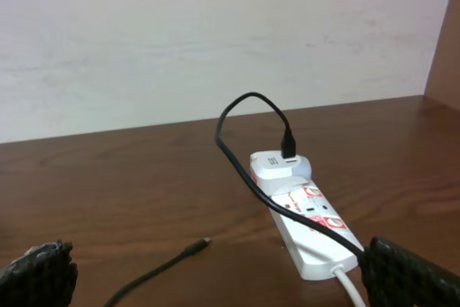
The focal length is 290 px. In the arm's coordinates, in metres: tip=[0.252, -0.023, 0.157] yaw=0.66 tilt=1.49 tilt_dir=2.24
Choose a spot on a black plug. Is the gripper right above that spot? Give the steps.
Black plug: at (289, 143)
Spot straight below the gripper: below the picture
Offset right in the picture ≈ 0.081 m
Offset up in the picture ≈ 0.241 m
Picture right, in the arm's axes = (cos(yaw), sin(yaw)) = (cos(0.66), sin(0.66)) = (0.790, 0.613)
Picture up, in the arm's axes = (-sin(yaw), cos(yaw)) = (-0.613, 0.790)
Move = offset right * picture right + offset up * picture up = 0.081 * (0.790, 0.613) + 0.241 * (-0.613, 0.790) = (-0.084, 0.240) m
Target = tip + move = (0.252, -0.023) + (-0.084, 0.240) = (0.168, 0.217) m
Distance to move = sqrt((-0.084)^2 + 0.240^2) = 0.254 m
Lined up (within 0.02 m)? 0.254 >= 0.02, so no
